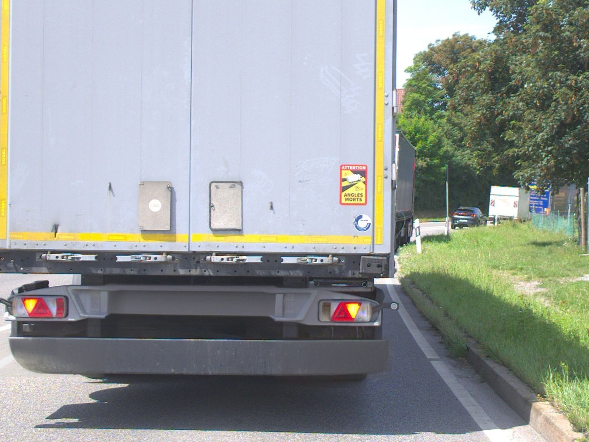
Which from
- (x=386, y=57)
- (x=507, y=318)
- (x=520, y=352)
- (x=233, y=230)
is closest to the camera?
(x=386, y=57)

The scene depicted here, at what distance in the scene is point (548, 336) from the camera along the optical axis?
12438 millimetres

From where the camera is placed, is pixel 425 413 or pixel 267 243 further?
pixel 425 413

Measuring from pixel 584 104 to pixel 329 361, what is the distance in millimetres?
27533

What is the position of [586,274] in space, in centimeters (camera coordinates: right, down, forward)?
(600, 109, 2776)

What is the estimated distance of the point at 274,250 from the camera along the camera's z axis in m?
8.33

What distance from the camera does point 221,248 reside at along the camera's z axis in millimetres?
8332

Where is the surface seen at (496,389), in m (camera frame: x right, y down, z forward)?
(1.64, 1.36, 10.97)

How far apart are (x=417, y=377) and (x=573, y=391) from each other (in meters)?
2.97

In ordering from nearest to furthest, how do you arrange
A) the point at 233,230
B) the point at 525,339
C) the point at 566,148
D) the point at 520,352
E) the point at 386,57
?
the point at 386,57 → the point at 233,230 → the point at 520,352 → the point at 525,339 → the point at 566,148

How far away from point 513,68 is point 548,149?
8.17 metres

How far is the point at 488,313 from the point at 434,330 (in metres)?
0.68

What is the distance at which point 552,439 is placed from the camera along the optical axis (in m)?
8.43

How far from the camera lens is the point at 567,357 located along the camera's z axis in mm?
10988

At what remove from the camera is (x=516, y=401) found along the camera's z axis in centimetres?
999

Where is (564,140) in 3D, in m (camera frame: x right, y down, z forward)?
(7.15, -2.12, 35.81)

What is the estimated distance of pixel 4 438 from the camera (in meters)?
8.43

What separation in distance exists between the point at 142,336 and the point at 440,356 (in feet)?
15.6

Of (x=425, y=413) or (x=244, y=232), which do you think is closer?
(x=244, y=232)

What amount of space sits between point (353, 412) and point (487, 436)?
931 millimetres

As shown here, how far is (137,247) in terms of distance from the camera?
329 inches

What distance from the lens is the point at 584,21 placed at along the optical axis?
3595cm

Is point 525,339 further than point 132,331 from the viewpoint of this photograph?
Yes
